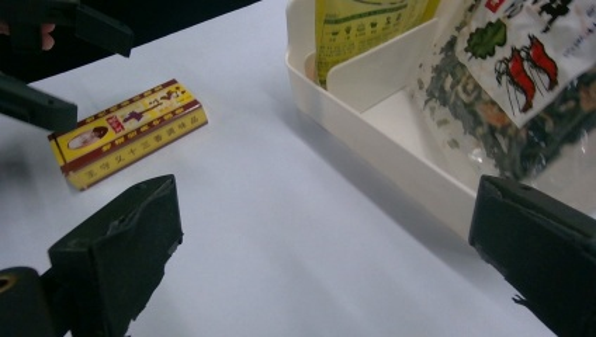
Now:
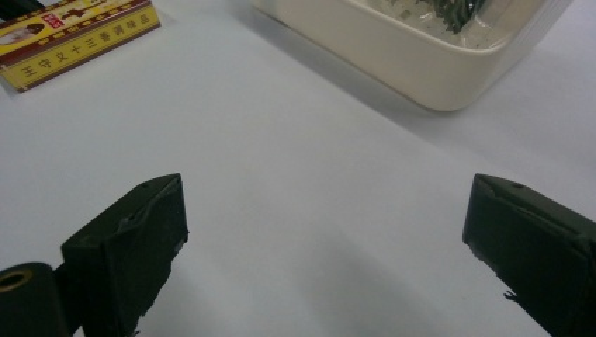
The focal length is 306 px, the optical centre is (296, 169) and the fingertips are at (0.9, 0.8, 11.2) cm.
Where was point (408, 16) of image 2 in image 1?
[455, 146]
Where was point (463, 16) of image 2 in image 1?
[517, 171]
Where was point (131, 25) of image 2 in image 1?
[182, 126]
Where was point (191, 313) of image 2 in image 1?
out of view
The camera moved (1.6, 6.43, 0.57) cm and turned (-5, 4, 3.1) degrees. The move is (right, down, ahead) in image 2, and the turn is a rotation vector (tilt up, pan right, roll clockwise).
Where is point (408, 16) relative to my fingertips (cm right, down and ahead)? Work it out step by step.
Same point in image 1: (455, 146)
Lens distortion: small
Corrected for the turn = (455, 146) rotated by (5, -4, -3.1) degrees = (428, 112)
Disparity in y = 112 - 16 = 96 px
Pixels from centre = 112 - 169 = -57 px
Depth = (focal length * move down - pixels from centre * move ahead) / disparity = (306 * 6.43 - (-57) * 0.57) / 96 = (1967.58 - (-32.49)) / 96 = 2000.07 / 96 = 20.8 cm
Right of the camera = (x - centre x) * depth / focal length = (408 - 296) * 20.8 / 306 = 7.6 cm
Down from the camera = (y - centre y) * depth / focal length = (16 - 169) * 20.8 / 306 = -10.4 cm
From the fingertips = (right, down, depth) - fingertips = (7.6, -10.4, 20.8) - (0.9, 0.8, 11.2) = (6.7, -11.2, 9.6) cm
Between the fingers? no
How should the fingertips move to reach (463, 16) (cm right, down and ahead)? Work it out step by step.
Same point in image 1: (517, 171)
Lens distortion: small
Corrected for the turn = (517, 171) rotated by (5, -4, -3.1) degrees = (486, 134)
Disparity in y = 134 - 16 = 118 px
Pixels from centre = 134 - 169 = -35 px
Depth = (focal length * move down - pixels from centre * move ahead) / disparity = (306 * 6.43 - (-35) * 0.57) / 118 = (1967.58 - (-19.95)) / 118 = 1987.53 / 118 = 16.8 cm
Right of the camera: about 9.2 cm
Down from the camera: about -8.5 cm
From the fingertips = (right, down, depth) - fingertips = (9.2, -8.5, 16.8) - (0.9, 0.8, 11.2) = (8.3, -9.3, 5.6) cm
Between the fingers? no
